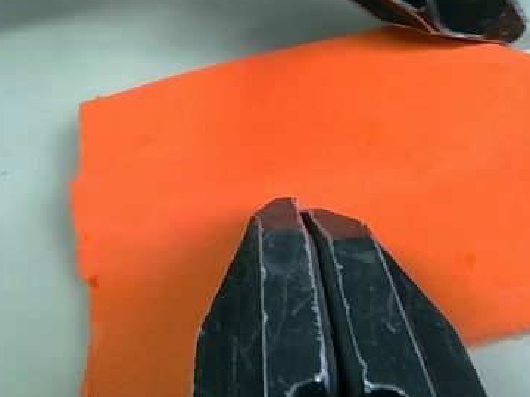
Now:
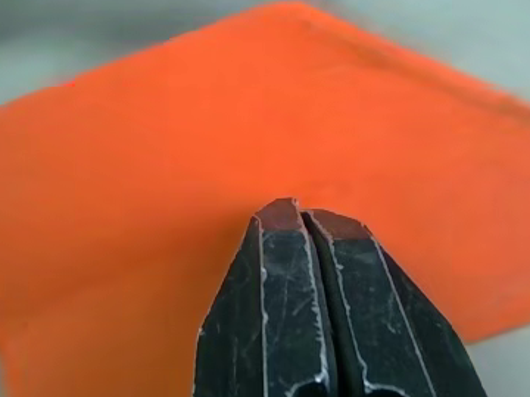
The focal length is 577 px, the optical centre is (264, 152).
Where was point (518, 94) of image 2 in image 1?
moved
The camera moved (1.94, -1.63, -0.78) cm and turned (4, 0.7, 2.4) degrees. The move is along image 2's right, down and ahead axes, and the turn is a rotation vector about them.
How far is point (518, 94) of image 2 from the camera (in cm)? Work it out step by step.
In image 1: it moved, so can't triangulate
Depth by eye ≈ 12.0 cm
